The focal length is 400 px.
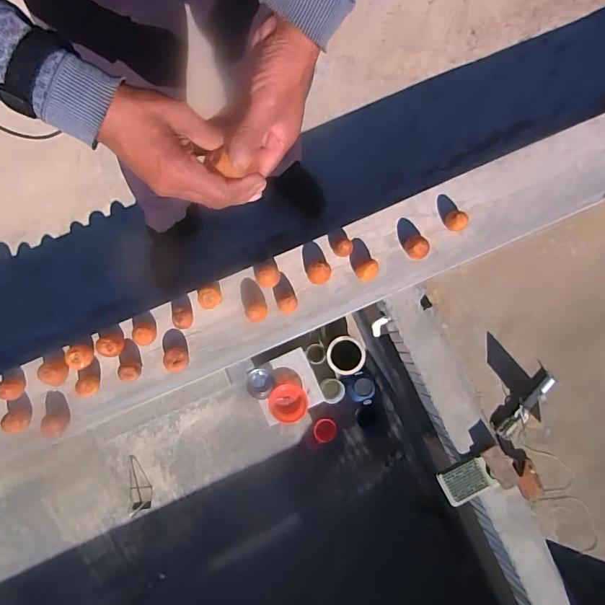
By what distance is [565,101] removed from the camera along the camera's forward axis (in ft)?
4.641

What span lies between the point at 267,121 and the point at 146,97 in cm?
10.9

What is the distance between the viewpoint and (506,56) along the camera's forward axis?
4.933 feet

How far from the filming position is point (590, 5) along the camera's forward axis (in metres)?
1.486

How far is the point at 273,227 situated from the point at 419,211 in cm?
48.6

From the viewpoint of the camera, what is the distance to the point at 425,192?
990 mm

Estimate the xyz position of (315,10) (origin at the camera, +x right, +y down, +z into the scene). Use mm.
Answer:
(11, -259, 356)

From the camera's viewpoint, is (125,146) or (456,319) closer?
(125,146)

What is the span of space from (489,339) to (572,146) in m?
1.842

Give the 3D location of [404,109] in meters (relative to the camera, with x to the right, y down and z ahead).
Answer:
(0.341, -0.652, 1.365)

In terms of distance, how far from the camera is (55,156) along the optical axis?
49.48 inches

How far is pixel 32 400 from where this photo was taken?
2.889 feet

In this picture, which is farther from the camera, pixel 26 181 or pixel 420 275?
pixel 26 181

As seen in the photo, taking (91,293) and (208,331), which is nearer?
(208,331)

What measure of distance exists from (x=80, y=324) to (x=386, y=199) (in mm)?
1025

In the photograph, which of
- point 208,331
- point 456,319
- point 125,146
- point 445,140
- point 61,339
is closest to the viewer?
point 125,146

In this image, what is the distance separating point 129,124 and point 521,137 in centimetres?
141.3

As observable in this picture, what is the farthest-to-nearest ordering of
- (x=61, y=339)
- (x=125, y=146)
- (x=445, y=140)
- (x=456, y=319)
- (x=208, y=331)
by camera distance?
1. (x=456, y=319)
2. (x=445, y=140)
3. (x=61, y=339)
4. (x=208, y=331)
5. (x=125, y=146)

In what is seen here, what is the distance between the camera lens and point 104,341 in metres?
0.868

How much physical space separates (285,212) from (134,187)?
471 millimetres

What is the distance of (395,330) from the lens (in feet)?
8.951

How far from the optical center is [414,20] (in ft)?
4.634

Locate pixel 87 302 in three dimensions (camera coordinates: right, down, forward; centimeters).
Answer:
(-65.7, -0.1, 120.1)
